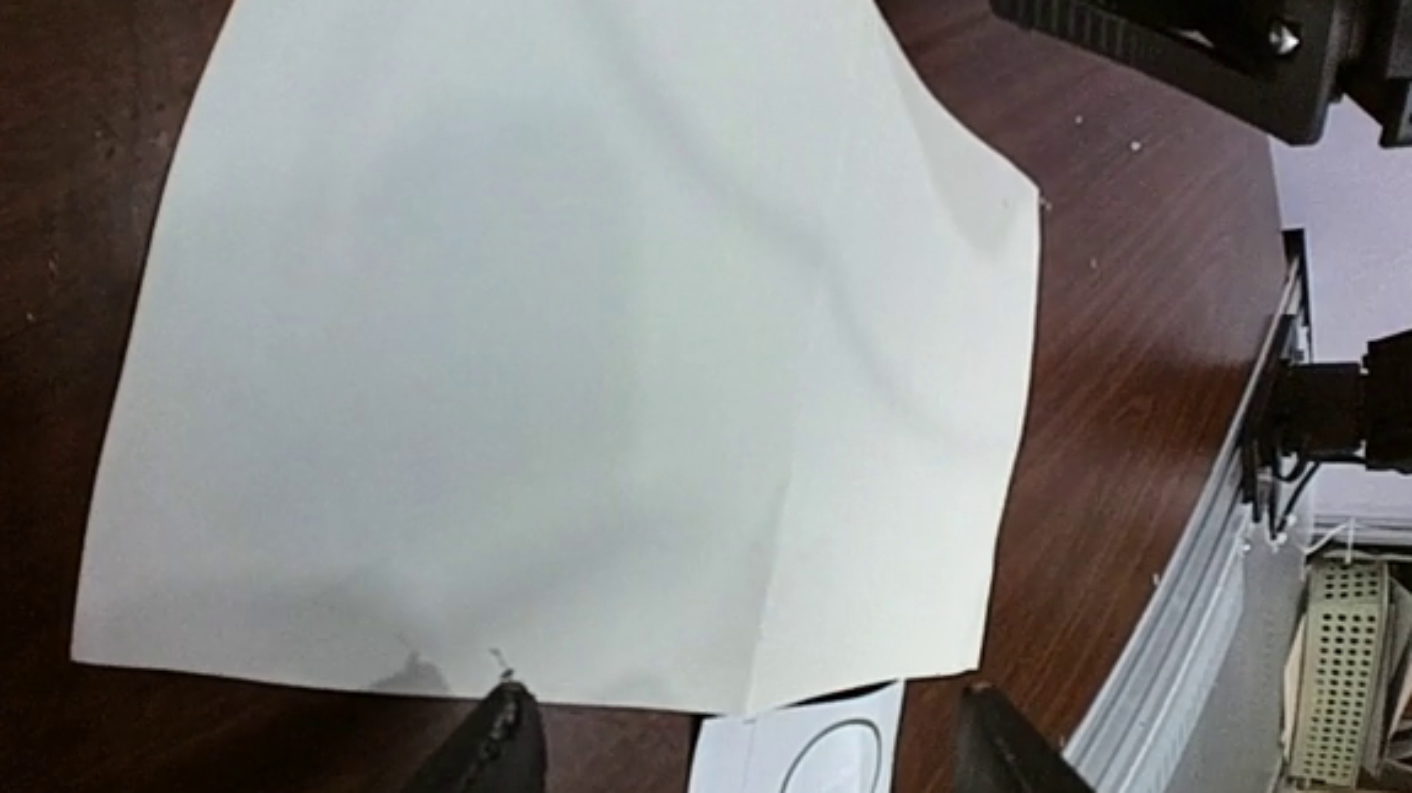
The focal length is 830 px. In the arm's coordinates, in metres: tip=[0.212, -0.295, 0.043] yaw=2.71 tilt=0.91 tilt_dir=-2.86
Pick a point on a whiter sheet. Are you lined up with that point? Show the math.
Whiter sheet: pixel (583, 325)
Spot straight below the gripper: (578, 656)
Offset right in the picture ≈ 0.000 m
Offset up in the picture ≈ 0.052 m
Picture right, in the arm's axes = (cos(yaw), sin(yaw)) = (cos(2.71), sin(2.71)) = (-0.908, 0.418)
Picture up, in the arm's axes = (-sin(yaw), cos(yaw)) = (-0.418, -0.908)
Move = offset right × picture right + offset up × picture up = 0.000 × (-0.908, 0.418) + 0.052 × (-0.418, -0.908) = (-0.022, -0.047) m
Target = tip + move = (0.212, -0.295) + (-0.022, -0.047) = (0.190, -0.342) m
Length of the move = √((-0.022)² + (-0.047)²) = 0.052 m
Lined up (within 0.02 m)? 0.052 ≥ 0.02, so no
